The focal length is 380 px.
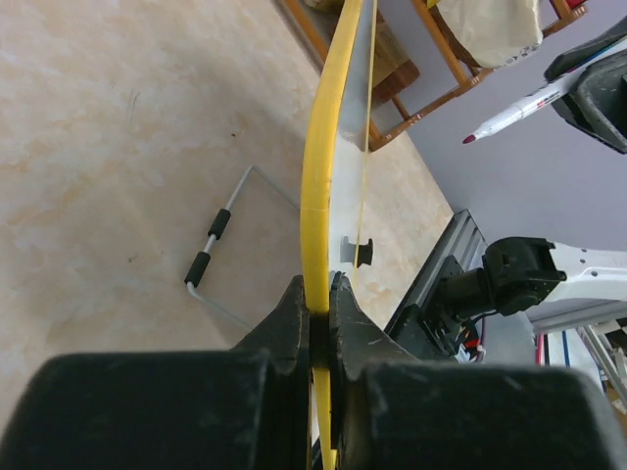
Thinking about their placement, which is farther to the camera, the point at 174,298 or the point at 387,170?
the point at 387,170

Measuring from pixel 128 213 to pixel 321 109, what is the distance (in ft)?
0.710

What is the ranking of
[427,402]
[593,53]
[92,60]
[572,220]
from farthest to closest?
[572,220] → [92,60] → [593,53] → [427,402]

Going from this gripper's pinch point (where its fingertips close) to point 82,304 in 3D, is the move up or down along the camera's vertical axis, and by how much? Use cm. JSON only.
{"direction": "down", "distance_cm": 2.1}

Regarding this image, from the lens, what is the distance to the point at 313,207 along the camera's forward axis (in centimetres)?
9.0

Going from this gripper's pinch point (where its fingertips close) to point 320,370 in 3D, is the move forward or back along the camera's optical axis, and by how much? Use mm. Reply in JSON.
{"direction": "back", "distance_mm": 48}

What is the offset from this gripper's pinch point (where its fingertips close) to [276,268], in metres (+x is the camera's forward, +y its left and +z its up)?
(0.199, 0.039, -0.011)

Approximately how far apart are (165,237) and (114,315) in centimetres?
6.8

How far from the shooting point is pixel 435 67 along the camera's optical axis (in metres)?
0.713

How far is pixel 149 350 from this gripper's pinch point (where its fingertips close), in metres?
0.150

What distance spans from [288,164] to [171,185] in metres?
0.151

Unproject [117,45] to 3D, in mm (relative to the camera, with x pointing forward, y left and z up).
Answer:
(312, 166, 157)

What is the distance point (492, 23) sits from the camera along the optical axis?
0.498m

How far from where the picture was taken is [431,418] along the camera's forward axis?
0.031 meters

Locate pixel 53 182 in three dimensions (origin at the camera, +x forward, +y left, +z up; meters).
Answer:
(0.236, 0.165, 0.033)

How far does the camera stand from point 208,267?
296 mm

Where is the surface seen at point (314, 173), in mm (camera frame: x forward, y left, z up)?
(90, 1, 14)

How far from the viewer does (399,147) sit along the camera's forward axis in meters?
0.684

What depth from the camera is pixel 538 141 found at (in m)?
0.703

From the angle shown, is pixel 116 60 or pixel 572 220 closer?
pixel 116 60

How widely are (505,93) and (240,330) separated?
2.155ft

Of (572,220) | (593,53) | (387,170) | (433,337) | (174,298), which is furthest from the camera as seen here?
(572,220)

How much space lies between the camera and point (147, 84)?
32.0 centimetres

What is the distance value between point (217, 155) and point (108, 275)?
15.3 cm

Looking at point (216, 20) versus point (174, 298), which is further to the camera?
point (216, 20)

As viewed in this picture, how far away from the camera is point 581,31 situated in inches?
24.06

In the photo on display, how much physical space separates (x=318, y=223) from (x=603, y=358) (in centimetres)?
141.2
